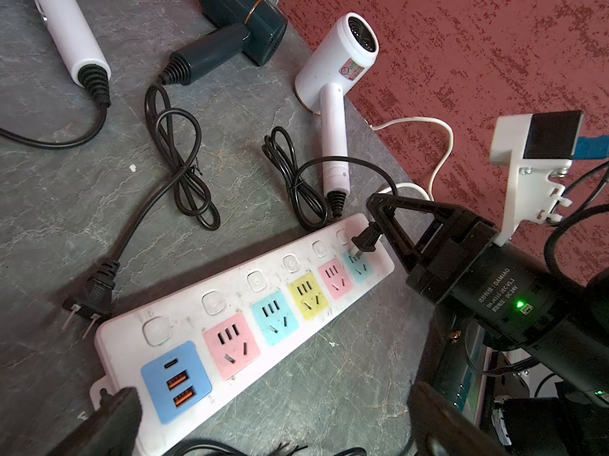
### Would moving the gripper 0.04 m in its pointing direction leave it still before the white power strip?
Yes.

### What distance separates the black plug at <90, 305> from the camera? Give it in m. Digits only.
0.173

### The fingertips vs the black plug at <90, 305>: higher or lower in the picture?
Lower.

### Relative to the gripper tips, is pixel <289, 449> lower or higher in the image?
Lower.

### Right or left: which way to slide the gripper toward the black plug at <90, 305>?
left

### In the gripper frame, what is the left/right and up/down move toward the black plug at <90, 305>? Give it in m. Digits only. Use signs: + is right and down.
(-0.116, 0.023)

